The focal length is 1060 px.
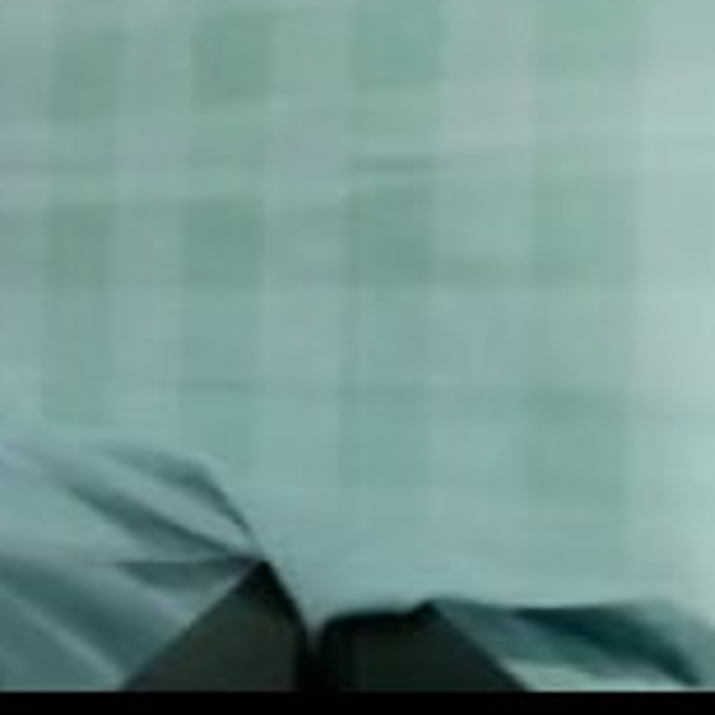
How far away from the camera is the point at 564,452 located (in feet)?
1.34

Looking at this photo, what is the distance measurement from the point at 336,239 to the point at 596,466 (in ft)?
0.46

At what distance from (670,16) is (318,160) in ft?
0.49

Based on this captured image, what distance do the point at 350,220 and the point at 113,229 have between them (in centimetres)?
12.2

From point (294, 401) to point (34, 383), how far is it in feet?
0.46

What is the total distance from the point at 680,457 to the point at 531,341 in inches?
2.74

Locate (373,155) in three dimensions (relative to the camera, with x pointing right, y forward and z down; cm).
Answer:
(0.7, 44.3, -8.4)

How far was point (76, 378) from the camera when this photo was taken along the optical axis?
1.639 ft

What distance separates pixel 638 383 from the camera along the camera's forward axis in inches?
15.76

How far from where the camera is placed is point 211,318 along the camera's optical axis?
0.47m

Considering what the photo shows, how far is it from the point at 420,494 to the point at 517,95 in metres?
0.16

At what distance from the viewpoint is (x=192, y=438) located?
474 millimetres

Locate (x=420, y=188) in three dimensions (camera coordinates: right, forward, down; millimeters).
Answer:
(25, 434, -69)

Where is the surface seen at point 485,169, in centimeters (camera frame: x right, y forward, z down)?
(5.0, 42.4, -7.4)

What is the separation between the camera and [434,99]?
43.4 centimetres

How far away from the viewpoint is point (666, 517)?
15.50 inches

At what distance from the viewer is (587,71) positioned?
40.9cm

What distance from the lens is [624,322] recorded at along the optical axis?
403mm
